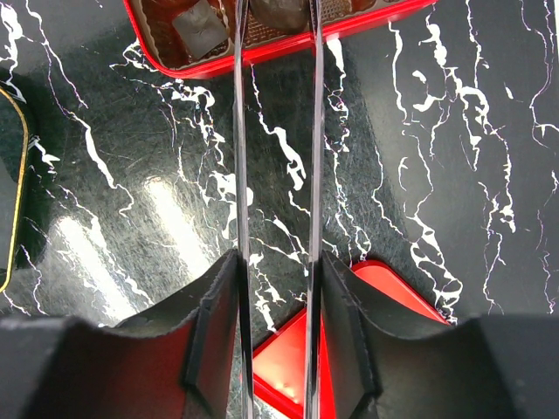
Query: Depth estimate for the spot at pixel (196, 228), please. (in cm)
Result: Roughly 29.0 cm.
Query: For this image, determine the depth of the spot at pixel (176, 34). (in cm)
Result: Estimated at 23.1 cm.
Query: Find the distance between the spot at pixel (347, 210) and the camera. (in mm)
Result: It's roughly 285 mm from the lens.
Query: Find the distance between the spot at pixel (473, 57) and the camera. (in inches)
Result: The spot at pixel (473, 57) sits about 9.6 in away.
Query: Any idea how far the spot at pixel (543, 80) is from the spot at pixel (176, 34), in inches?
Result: Around 10.5 in, point to point.
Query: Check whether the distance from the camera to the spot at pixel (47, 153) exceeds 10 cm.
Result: Yep
